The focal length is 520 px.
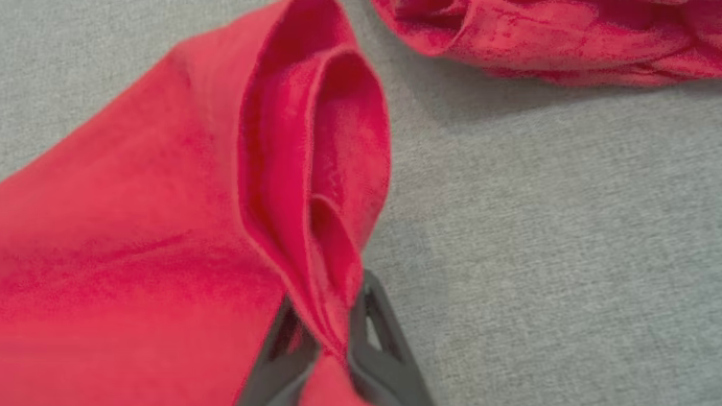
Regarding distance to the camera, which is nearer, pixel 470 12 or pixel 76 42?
pixel 470 12

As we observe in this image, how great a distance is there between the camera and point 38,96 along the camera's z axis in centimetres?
22.4

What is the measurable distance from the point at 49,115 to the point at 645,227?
23.7cm

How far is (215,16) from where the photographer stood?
0.235 meters

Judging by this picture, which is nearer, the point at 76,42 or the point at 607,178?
the point at 607,178

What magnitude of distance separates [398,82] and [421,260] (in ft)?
0.243

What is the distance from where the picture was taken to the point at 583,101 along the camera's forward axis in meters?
0.196

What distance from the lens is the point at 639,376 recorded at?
0.502 feet

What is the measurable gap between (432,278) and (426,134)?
5.6cm

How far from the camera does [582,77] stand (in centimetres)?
19.2

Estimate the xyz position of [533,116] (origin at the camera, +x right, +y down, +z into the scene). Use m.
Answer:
(0.062, -0.031, 0.195)

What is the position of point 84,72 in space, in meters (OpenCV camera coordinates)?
(-0.126, -0.060, 0.228)

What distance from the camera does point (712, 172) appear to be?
0.180 metres

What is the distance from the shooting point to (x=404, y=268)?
0.563 ft

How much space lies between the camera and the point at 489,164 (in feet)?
0.612

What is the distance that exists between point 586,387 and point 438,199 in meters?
0.074

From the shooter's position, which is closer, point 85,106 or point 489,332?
point 489,332
